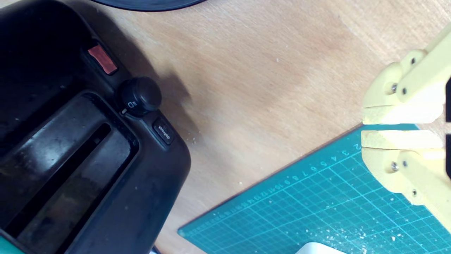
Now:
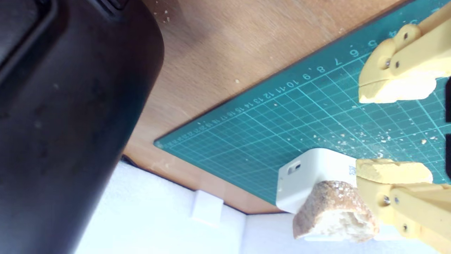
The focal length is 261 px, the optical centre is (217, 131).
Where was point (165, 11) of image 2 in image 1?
[193, 138]
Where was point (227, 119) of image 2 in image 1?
[236, 211]
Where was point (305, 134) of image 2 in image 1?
[299, 229]
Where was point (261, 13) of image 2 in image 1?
[251, 143]
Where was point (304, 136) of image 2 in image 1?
[298, 230]
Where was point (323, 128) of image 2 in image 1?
[312, 224]
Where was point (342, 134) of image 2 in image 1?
[328, 230]
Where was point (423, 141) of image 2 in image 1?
[393, 238]
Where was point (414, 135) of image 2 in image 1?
[384, 233]
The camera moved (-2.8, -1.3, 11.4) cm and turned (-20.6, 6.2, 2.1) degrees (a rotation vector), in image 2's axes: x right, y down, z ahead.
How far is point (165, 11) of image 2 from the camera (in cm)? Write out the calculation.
In image 1: (193, 138)
Lens distortion: small
Without the rotation = (193, 138) rotated by (20.6, -6.2, -2.1) degrees = (160, 42)
Disparity in y = 42 − 11 = 31 px
Pixels from centre = 42 − 131 = -89 px
Depth = (focal length × move down − pixels from centre × move ahead) / disparity = (261 × (-1.3) − (-89) × 11.4) / 31 = (-339.3 − (-1014.6)) / 31 = 675.3 / 31 = 21.8 cm
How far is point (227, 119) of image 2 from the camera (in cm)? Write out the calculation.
In image 1: (236, 211)
Lens distortion: small
Without the rotation = (236, 211) rotated by (20.6, -6.2, -2.1) degrees = (208, 114)
Disparity in x = 208 − 227 = -19 px
Pixels from centre = 208 − 217 = -9 px
Depth = (focal length × move right − pixels from centre × move ahead) / disparity = (261 × (-2.8) − (-9) × 11.4) / (-19) = (-730.8 − (-102.6)) / (-19) = -628.2 / (-19) = 33.1 cm
